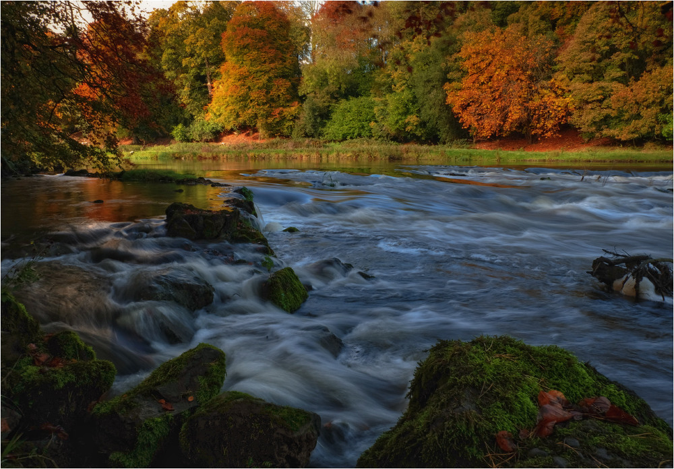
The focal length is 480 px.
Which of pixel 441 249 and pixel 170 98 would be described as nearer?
pixel 441 249

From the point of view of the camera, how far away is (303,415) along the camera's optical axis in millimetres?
2605

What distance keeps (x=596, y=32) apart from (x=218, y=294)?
34208 mm

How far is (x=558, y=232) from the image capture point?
1046cm

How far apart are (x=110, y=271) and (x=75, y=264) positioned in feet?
1.61

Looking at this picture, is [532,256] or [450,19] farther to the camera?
[532,256]

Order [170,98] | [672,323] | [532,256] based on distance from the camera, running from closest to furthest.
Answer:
[672,323] → [532,256] → [170,98]

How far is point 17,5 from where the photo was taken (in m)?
6.57

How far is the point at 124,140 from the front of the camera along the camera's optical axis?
52844 millimetres

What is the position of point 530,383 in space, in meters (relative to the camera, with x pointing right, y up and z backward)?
(0.92, -0.71, -2.26)

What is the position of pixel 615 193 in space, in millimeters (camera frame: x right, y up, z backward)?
(8923, 1309, -15297)

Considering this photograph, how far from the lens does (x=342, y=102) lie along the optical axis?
44.5m

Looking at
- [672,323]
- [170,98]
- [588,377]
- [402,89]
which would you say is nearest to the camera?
[588,377]

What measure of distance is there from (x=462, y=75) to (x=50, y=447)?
40271mm

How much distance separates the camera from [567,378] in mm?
2344

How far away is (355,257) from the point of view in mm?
8086

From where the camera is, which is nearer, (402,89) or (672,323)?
(672,323)

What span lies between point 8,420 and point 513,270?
6557 millimetres

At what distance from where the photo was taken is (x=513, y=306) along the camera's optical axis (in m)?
5.73

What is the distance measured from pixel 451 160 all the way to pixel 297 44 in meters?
25.3

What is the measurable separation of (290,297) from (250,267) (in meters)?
1.23

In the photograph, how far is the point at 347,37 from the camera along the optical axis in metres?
38.4

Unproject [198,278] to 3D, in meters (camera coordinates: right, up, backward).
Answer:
(-1.69, -0.54, -5.82)
